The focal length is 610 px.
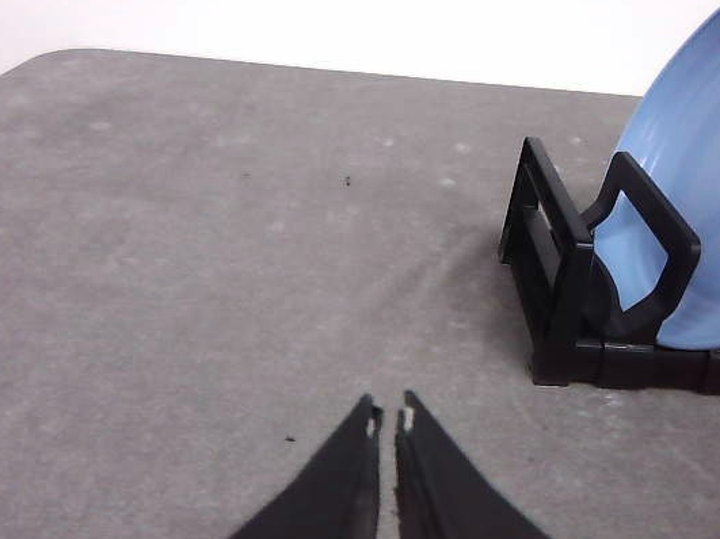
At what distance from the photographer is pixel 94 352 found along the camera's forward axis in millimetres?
299

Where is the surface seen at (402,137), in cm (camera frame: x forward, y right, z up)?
(55.4, 3.8, 12.0)

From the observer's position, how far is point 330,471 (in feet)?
0.30

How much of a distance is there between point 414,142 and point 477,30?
0.710 feet

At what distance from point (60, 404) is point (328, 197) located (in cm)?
23.4

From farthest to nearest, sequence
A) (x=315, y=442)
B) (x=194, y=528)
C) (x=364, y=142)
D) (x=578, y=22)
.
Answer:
(x=578, y=22)
(x=364, y=142)
(x=315, y=442)
(x=194, y=528)

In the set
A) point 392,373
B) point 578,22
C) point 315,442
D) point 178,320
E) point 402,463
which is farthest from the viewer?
point 578,22

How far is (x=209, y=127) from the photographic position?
546 millimetres

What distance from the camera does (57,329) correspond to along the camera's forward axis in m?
0.31

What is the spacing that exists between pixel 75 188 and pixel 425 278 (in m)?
0.25

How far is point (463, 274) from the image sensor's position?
37.3 centimetres

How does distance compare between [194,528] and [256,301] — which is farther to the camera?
[256,301]

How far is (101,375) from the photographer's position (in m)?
0.29

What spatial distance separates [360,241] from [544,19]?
42.0cm

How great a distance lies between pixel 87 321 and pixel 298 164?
224 millimetres

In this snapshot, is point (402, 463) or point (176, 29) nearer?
point (402, 463)

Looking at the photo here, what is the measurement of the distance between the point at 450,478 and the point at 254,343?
0.23m

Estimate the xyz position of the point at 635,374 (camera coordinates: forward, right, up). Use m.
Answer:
(0.290, 0.132, -0.050)

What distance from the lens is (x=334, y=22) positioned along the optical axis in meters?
0.69

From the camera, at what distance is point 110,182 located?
1.470 ft

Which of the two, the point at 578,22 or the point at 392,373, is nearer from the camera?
the point at 392,373

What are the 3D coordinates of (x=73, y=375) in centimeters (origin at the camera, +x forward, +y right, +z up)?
(28.6, -12.8, -4.8)

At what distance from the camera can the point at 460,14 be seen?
669 mm
